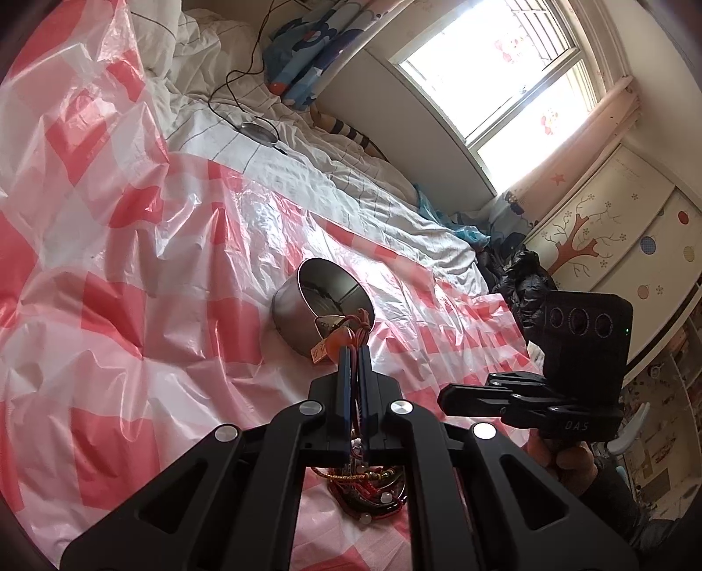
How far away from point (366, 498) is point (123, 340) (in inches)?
8.13

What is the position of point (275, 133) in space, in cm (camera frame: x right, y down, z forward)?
(-18.7, -39.1, 59.9)

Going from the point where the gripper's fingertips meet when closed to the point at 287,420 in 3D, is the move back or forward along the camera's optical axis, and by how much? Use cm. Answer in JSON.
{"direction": "back", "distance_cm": 6.0}

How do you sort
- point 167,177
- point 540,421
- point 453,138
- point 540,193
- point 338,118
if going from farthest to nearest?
point 540,193 > point 453,138 > point 338,118 > point 167,177 > point 540,421

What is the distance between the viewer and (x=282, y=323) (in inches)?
9.80

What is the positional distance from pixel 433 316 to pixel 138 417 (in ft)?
1.713

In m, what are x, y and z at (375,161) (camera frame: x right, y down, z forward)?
(0.111, -0.509, 1.029)

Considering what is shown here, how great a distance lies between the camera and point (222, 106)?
51.1cm

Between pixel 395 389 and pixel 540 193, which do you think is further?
pixel 540 193

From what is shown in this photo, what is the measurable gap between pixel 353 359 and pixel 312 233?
1.071 feet

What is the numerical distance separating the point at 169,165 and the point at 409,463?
1.107ft

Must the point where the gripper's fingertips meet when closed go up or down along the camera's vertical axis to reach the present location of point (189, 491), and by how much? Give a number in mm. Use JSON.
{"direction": "down", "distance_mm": 16}

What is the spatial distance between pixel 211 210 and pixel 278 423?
0.236 metres

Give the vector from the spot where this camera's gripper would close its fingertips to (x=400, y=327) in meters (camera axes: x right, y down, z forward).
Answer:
(0.078, 0.027, 0.268)

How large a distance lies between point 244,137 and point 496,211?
1.400 m

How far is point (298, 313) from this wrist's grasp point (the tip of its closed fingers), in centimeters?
11.5

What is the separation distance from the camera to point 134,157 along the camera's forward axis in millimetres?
175

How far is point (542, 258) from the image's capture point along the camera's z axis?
1.594 metres

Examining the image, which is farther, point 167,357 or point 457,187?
point 457,187

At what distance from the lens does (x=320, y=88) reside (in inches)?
30.71

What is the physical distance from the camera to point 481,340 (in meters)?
0.658

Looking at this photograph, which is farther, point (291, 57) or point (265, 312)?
point (291, 57)

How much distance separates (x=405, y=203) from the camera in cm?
105.6

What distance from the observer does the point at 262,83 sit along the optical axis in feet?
2.042

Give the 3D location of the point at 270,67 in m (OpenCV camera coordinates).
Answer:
(-0.256, -0.718, 0.650)

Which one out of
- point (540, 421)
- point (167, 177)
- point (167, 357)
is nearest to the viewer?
point (540, 421)

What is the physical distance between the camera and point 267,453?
0.057 metres
